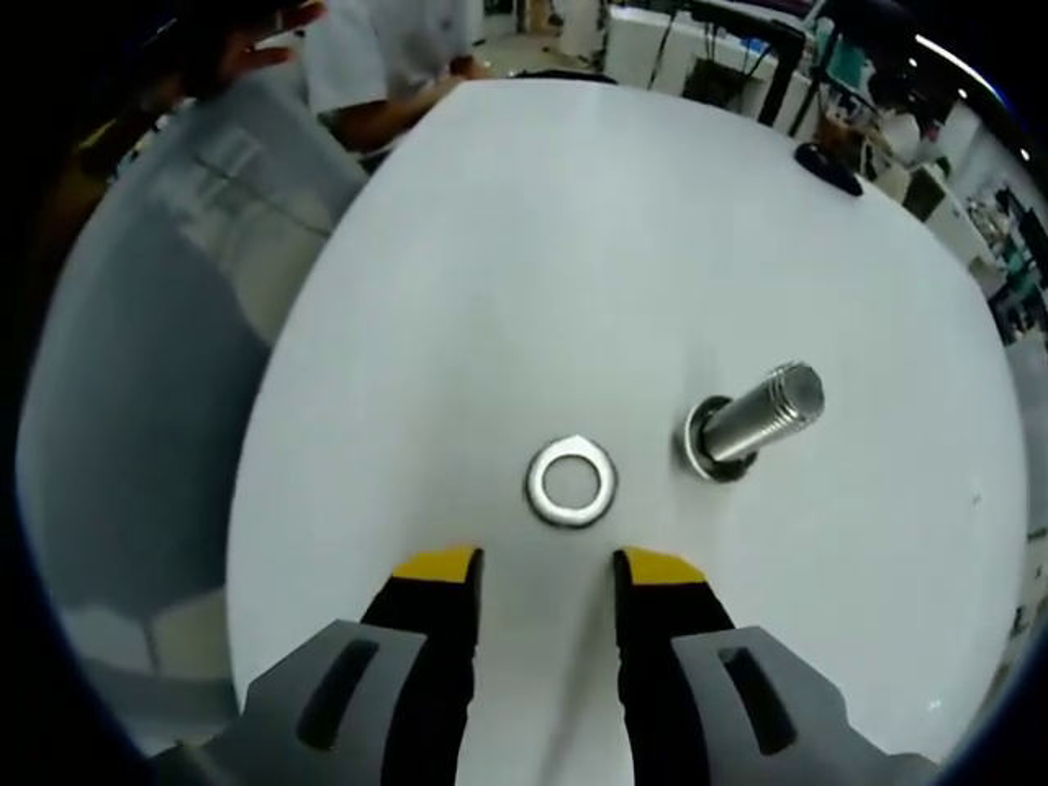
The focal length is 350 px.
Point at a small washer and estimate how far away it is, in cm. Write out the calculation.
Location: (577, 446)
Edge pixels: (538, 515), (603, 450)
Size in the image = sqrt((603 - 538)^2 + (515 - 450)^2) = 92 px
True size: about 3.6 cm
Depth = focal length * true size / size in the image = 350 * 3.6 / 92 = 13.7 cm
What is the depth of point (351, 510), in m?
0.128
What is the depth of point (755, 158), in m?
0.230
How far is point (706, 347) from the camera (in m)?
0.152
